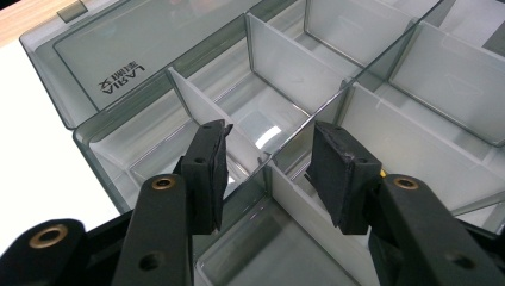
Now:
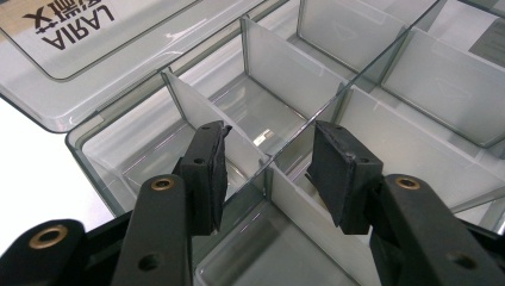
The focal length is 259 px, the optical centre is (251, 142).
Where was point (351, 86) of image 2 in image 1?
[354, 84]
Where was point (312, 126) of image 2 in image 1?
[313, 124]
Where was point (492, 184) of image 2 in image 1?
[497, 186]
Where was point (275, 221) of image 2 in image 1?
[276, 216]
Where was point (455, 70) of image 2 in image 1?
[465, 66]
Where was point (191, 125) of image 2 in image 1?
[196, 121]
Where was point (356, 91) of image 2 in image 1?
[359, 88]
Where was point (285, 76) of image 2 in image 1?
[288, 73]
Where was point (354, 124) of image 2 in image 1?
[357, 122]
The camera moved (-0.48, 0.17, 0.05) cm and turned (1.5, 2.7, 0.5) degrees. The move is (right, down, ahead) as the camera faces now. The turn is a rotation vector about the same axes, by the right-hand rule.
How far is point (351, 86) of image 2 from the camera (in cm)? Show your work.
Same point in image 1: (354, 84)
Lens distortion: small
Corrected for the turn = (354, 84) rotated by (-1.5, -2.7, -0.5) degrees = (339, 91)
Disparity in x = 339 − 351 = -12 px
Pixels from centre = 339 − 251 = 88 px
Depth = (focal length × move right − pixels from centre × move ahead) / disparity = (259 × (-0.48) − 88 × 0.05) / (-12) = (-124.32 − 4.4) / (-12) = -128.72 / (-12) = 10.7 cm
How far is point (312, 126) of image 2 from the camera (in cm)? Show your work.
Same point in image 1: (313, 124)
Lens distortion: small
Corrected for the turn = (313, 124) rotated by (-1.5, -2.7, -0.5) degrees = (300, 130)
Disparity in x = 300 − 312 = -12 px
Pixels from centre = 300 − 251 = 49 px
Depth = (focal length × move right − pixels from centre × move ahead) / disparity = (259 × (-0.48) − 49 × 0.05) / (-12) = (-124.32 − 2.45) / (-12) = -126.77 / (-12) = 10.6 cm
